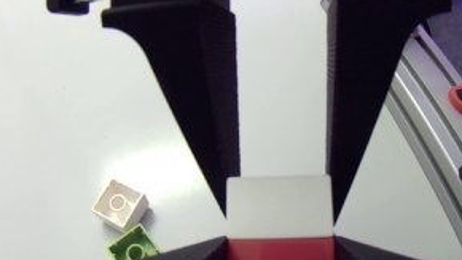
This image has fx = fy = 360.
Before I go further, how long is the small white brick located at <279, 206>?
Around 1.3 in, longest side.
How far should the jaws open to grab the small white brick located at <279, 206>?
I'd put it at 0.7 in.
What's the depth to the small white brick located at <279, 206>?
I'd estimate 4.4 in.
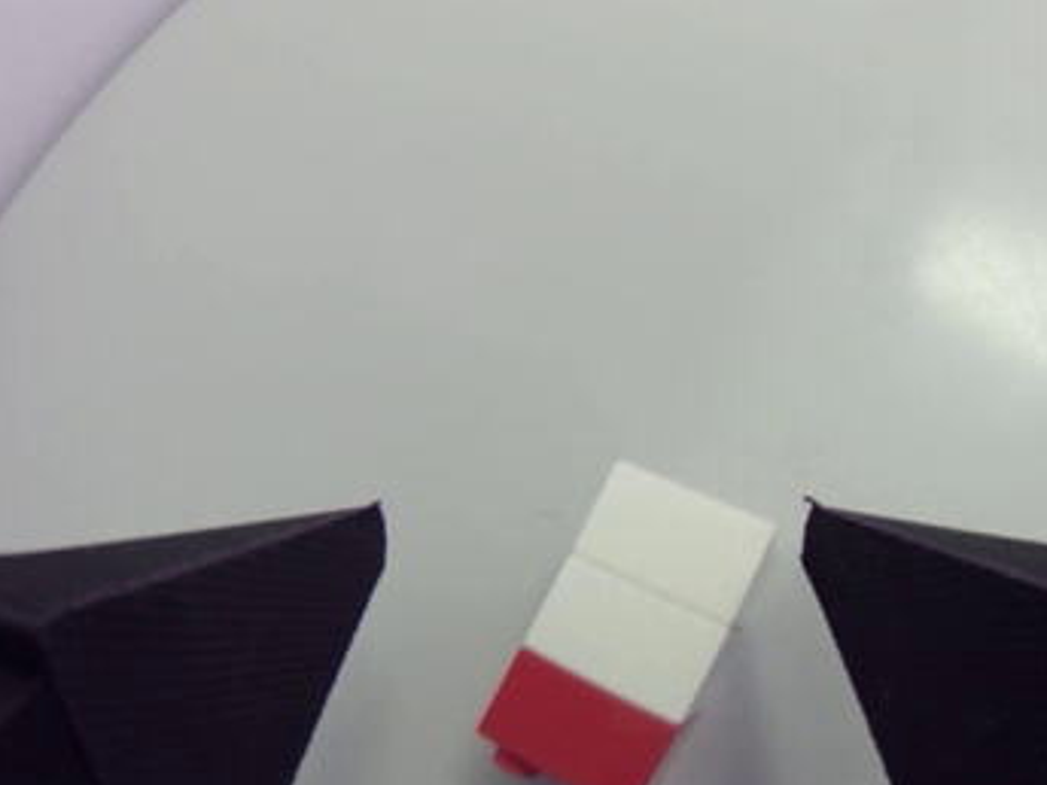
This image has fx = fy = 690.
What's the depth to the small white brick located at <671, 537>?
I'd estimate 4.5 in.
